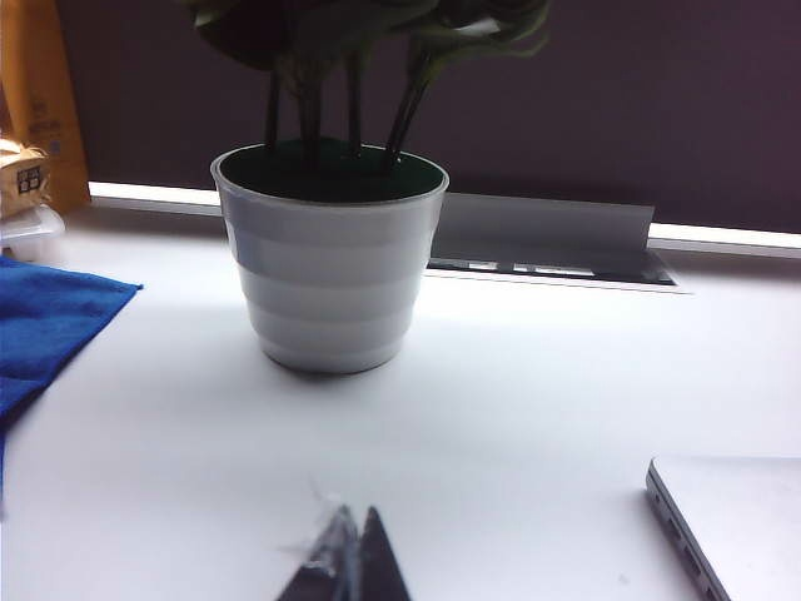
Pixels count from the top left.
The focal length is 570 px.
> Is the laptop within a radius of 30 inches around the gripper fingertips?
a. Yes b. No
a.
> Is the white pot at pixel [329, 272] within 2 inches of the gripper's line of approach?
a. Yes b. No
b.
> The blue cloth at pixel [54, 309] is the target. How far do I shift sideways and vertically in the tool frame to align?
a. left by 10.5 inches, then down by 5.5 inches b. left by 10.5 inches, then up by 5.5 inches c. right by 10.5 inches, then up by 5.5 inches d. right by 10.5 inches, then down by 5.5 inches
a.
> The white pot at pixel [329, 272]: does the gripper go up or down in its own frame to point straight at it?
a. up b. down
b.
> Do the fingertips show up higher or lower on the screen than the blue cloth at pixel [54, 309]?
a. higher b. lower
b.
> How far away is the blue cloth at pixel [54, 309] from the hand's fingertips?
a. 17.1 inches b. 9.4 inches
a.
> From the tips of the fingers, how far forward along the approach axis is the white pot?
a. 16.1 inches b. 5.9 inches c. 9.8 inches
c.
